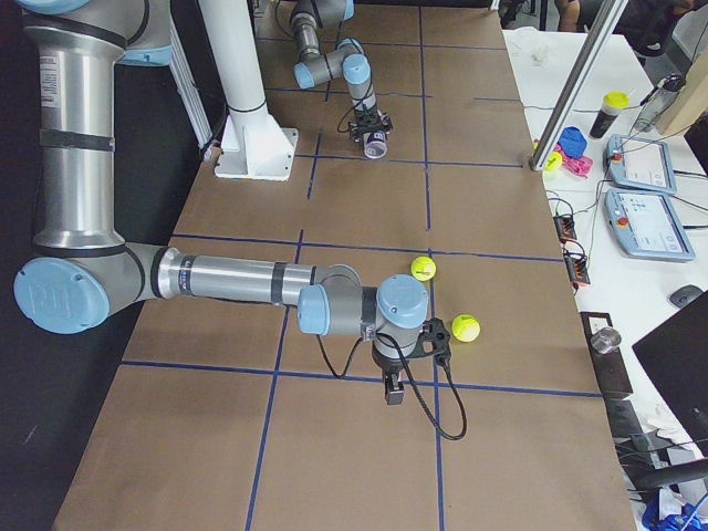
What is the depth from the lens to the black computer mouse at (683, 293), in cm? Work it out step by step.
Physical span ≈ 8.4 cm
Edges: (671, 301), (695, 285)
Span in pixels = sqrt((695 - 671)^2 + (301 - 285)^2) = 29 px
Focal length ≈ 410 px
Distance = focal length * physical span / span in pixels = 410 * 8.4 / 29 = 118.8 cm
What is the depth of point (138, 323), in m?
1.102
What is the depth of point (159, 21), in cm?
64.7
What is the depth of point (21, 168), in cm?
76.7
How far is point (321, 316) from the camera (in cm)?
60.0
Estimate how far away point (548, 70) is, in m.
1.996
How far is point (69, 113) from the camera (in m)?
0.541
